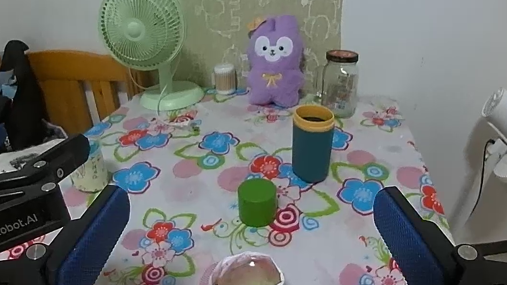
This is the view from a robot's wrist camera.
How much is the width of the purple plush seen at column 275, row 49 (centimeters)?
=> 12.3 cm
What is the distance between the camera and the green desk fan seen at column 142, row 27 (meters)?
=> 0.592 m
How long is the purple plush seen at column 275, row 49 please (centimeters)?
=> 22.0 cm
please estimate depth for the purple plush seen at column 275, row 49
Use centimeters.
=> 68.7 cm
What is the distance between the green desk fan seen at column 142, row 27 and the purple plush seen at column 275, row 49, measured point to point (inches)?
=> 12.2 in
